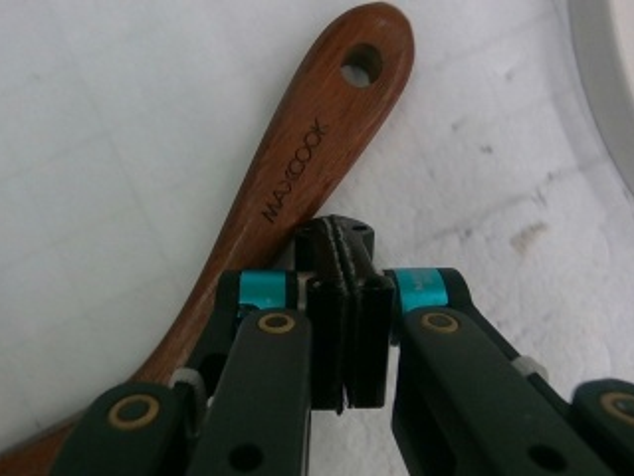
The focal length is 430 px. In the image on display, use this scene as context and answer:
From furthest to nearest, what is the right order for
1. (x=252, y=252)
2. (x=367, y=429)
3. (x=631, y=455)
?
1. (x=367, y=429)
2. (x=252, y=252)
3. (x=631, y=455)

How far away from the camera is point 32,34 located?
102 mm

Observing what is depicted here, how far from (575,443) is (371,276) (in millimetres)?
36

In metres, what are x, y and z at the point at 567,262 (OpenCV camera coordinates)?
(0.065, 0.006, 0.117)

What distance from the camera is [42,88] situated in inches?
4.04

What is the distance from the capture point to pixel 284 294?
0.079 meters

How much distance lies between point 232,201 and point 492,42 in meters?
0.077

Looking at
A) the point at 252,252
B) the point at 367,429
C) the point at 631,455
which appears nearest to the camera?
the point at 631,455

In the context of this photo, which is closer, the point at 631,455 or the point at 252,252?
the point at 631,455

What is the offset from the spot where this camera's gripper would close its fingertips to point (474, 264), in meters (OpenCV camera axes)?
(0.040, 0.001, 0.002)

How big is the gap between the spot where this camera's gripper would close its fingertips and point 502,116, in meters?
0.060

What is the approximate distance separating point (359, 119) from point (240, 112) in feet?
0.105

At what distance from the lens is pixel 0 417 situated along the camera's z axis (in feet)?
0.338

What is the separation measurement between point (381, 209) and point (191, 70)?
60 millimetres

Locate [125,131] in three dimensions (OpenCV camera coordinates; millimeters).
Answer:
(-48, -27, 105)

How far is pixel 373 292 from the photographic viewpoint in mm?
73

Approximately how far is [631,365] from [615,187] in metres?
0.047

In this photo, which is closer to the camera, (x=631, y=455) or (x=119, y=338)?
(x=631, y=455)

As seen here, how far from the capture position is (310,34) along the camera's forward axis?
0.108 meters

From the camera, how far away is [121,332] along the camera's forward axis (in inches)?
4.17

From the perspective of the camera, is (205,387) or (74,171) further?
(74,171)

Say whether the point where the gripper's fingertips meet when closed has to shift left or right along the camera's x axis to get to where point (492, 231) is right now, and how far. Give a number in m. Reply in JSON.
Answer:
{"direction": "right", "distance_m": 0.045}

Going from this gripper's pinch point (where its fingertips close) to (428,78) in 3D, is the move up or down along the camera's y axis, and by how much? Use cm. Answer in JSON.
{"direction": "up", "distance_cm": 4.7}

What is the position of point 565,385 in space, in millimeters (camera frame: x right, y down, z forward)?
(64, 38, 117)

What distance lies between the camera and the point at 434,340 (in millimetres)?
67

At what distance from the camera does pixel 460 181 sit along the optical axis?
0.114m

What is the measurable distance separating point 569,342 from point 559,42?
0.077m
